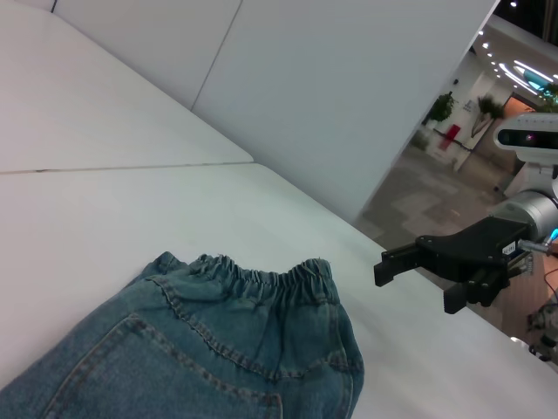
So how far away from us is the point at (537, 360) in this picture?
750 millimeters
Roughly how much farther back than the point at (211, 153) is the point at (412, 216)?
2816 millimeters
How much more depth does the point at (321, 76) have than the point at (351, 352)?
508 millimeters
